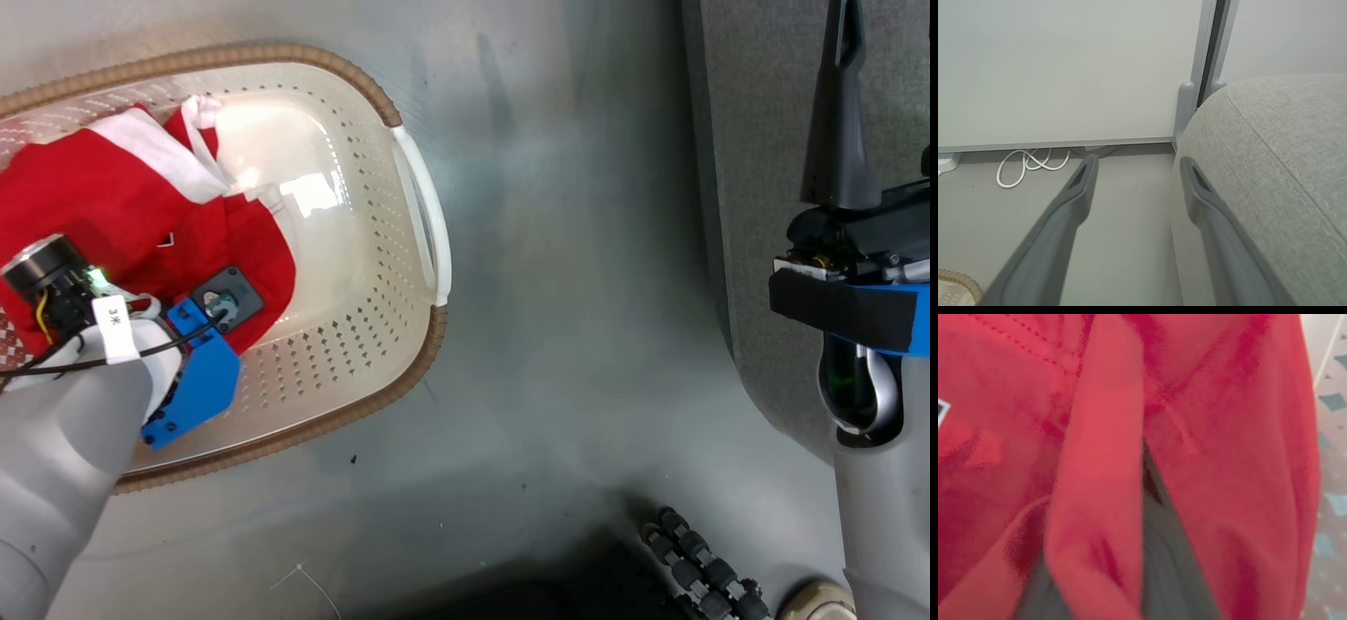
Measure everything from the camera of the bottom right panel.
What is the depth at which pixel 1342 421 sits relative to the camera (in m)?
0.112

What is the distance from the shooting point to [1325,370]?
11.9cm

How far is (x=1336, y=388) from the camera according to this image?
11.5cm

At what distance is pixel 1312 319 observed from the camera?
12.1cm

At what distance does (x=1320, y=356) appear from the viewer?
12.0cm

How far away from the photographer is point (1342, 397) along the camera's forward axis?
0.370 ft
